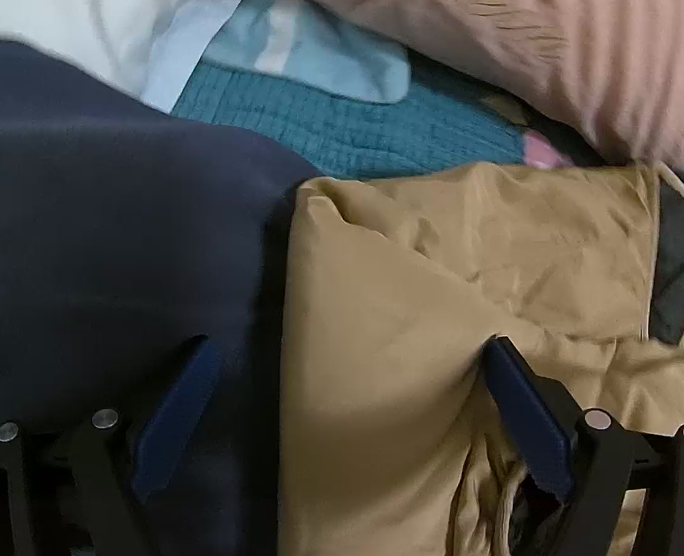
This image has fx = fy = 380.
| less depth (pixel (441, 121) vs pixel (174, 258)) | pixel (174, 258) |
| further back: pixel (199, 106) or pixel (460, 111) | pixel (460, 111) |
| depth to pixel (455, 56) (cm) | 18.0 |
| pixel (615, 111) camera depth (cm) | 16.7 |
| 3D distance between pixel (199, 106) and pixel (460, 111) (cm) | 16.0 |
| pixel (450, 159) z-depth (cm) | 20.7 |
